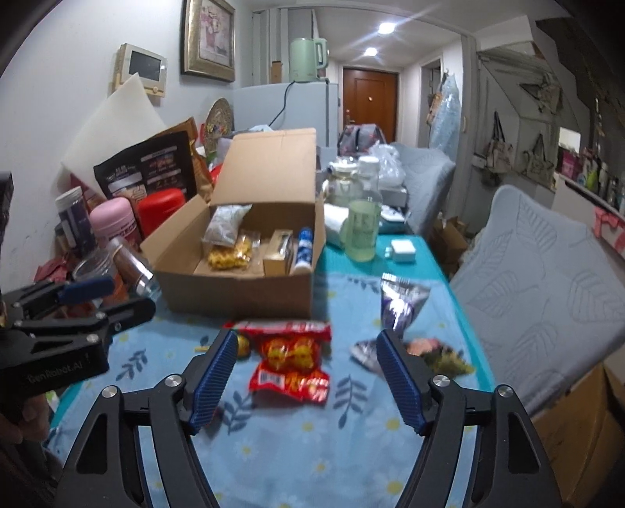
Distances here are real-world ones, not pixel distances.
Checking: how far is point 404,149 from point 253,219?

726 millimeters.

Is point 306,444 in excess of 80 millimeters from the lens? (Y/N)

Y.

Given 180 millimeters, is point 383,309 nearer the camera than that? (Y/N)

N.

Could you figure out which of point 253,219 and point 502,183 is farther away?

Point 502,183.

